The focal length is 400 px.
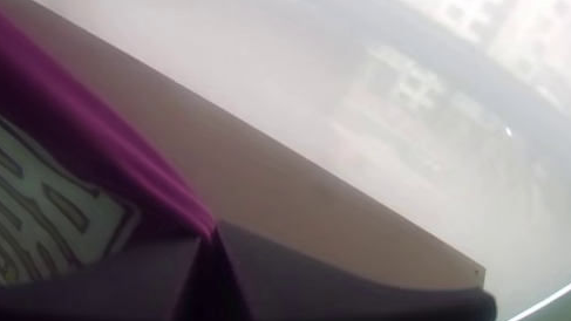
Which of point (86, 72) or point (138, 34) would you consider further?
point (138, 34)

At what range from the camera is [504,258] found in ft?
2.442

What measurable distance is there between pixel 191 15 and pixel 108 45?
16.5 cm

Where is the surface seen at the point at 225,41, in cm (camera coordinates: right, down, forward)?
(-10.5, -21.5, 70.3)

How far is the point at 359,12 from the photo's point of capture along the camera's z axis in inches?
22.69

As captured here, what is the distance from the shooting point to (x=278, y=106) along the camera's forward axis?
0.747 m

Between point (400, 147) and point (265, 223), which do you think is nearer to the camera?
point (265, 223)

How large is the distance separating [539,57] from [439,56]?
0.538ft

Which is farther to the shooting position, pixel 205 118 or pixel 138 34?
pixel 138 34

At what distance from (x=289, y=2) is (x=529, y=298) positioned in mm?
829

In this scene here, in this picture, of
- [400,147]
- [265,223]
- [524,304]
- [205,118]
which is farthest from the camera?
[524,304]

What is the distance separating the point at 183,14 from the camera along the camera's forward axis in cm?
69.8

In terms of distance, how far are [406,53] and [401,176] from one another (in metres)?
0.241

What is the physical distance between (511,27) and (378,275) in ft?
1.296

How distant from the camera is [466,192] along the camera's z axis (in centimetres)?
69.5

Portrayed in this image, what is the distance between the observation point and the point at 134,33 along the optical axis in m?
0.772

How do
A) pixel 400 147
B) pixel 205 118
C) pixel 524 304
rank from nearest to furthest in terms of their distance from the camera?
pixel 205 118, pixel 400 147, pixel 524 304

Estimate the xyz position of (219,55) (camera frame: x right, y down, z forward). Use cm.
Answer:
(-12.0, -19.6, 72.9)

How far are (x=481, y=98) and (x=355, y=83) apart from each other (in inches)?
8.35

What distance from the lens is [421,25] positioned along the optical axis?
1.803 feet

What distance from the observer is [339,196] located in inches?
23.37

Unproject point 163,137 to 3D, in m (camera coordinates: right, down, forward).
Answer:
(-0.172, -0.032, 0.552)

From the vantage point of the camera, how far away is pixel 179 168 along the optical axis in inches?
20.90
